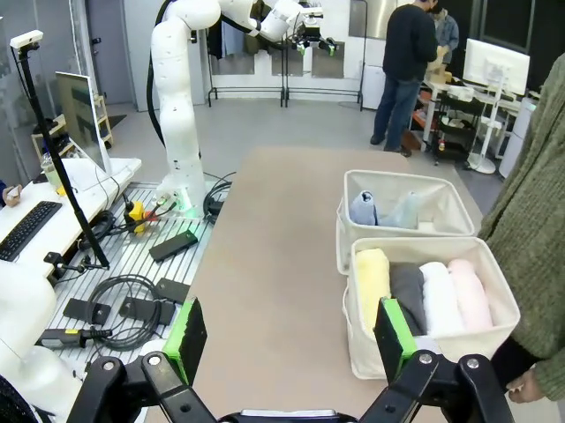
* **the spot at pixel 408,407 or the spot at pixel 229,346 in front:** The spot at pixel 408,407.
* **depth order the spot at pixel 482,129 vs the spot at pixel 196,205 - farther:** The spot at pixel 482,129.
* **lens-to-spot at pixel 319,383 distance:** 49.4 cm.
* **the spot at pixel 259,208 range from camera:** 87.9 cm.
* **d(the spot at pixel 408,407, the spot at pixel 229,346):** 53.0 cm.
